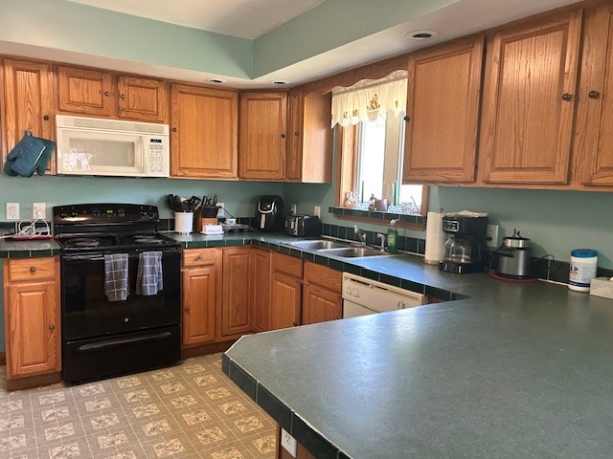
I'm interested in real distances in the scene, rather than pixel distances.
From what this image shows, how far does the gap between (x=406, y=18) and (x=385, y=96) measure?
3.23 feet

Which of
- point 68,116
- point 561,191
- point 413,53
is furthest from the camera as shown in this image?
point 68,116

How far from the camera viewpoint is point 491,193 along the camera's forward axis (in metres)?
2.54

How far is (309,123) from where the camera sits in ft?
12.2

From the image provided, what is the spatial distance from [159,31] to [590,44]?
2563mm

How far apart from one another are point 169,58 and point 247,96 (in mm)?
830

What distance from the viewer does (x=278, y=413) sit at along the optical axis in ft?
3.18

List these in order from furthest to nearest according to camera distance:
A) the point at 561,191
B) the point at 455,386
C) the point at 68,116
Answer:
1. the point at 68,116
2. the point at 561,191
3. the point at 455,386

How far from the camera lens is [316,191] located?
4012 millimetres

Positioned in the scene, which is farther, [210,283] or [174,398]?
[210,283]

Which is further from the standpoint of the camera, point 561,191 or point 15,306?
point 15,306

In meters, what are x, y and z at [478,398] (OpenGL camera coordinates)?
(0.37, -0.37, -1.00)

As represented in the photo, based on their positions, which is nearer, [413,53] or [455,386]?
[455,386]

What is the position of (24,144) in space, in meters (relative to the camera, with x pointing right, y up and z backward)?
(-1.85, 0.56, -2.99)

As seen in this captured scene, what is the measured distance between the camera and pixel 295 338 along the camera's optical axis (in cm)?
136

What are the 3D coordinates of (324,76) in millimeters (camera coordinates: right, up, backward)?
(130, 1129, -3354)

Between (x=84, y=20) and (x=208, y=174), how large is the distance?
137cm

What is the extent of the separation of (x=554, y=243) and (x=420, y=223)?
2.91 ft

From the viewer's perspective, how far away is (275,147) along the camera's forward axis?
3.86 metres

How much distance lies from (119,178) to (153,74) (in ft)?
2.87

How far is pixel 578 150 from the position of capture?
1.88 metres

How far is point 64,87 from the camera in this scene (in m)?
3.14

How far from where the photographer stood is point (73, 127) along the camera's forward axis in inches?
124
